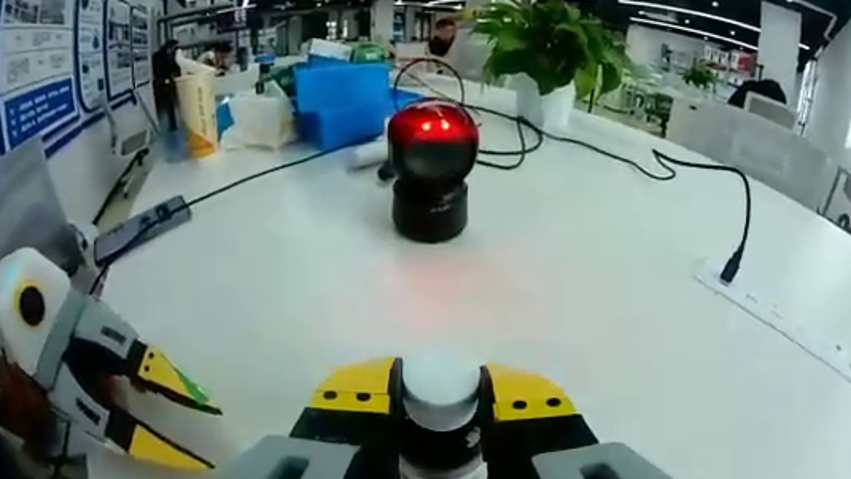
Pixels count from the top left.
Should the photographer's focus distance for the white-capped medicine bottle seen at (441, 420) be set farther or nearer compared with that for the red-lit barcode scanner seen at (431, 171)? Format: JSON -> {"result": "nearer"}
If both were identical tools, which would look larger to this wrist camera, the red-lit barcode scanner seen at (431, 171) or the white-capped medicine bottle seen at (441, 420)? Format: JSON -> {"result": "the white-capped medicine bottle"}
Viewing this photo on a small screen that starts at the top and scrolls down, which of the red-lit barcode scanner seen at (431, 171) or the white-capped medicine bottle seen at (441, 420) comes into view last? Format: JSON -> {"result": "the white-capped medicine bottle"}
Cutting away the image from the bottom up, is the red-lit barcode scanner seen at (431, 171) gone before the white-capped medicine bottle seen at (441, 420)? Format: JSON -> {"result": "no"}
